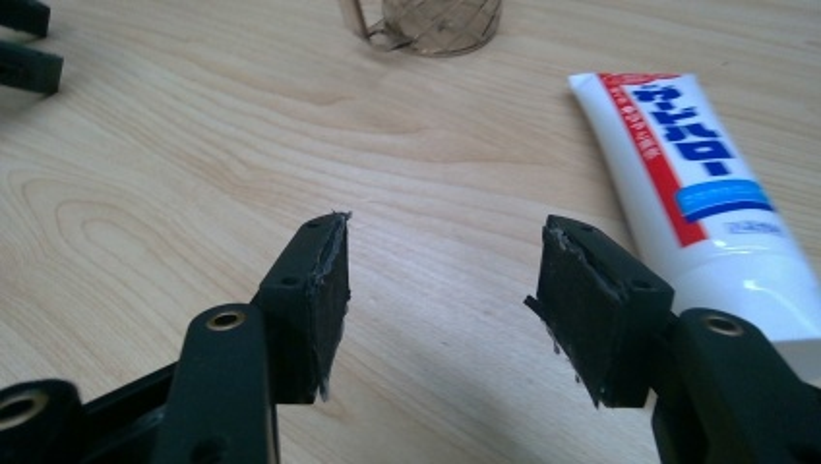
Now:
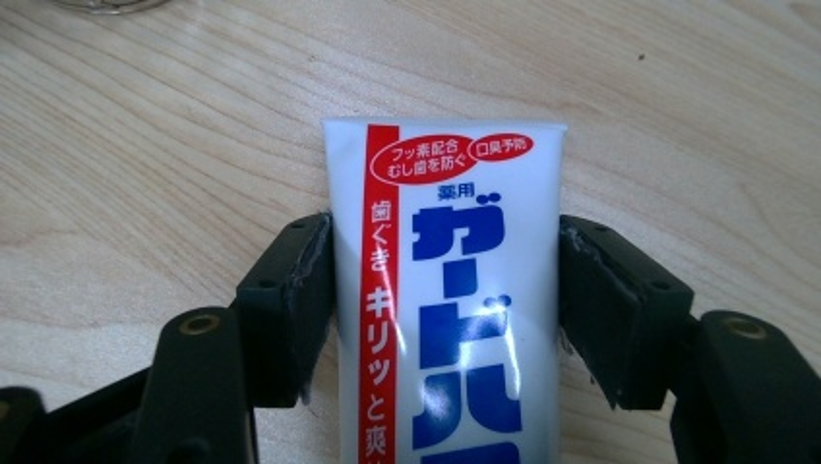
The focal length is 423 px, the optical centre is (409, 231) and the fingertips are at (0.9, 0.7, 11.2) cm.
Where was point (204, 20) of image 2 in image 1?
[490, 57]
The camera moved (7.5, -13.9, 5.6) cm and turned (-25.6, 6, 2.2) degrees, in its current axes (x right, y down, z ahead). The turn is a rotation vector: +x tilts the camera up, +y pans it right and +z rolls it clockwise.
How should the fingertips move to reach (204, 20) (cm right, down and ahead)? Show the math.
Same point in image 1: (490, 57)
Lens distortion: small
Without the rotation = (490, 57) rotated by (25.6, -6, -2.2) degrees = (452, -235)
Disparity in y = -235 - 20 = -255 px
Pixels from centre = -235 - 231 = -466 px
Depth = (focal length × move down - pixels from centre × move ahead) / disparity = (423 × (-13.9) - (-466) × 5.6) / (-255) = (-5879.7 - (-2609.6)) / (-255) = -3270.1 / (-255) = 12.8 cm
Right of the camera ≈ -6.3 cm
Down from the camera ≈ -6.5 cm
Offset = (right, down, depth) - fingertips = (-6.3, -6.5, 12.8) - (0.9, 0.7, 11.2) = (-7.2, -7.2, 1.6) cm
Would closing now pinch that exact spot? no
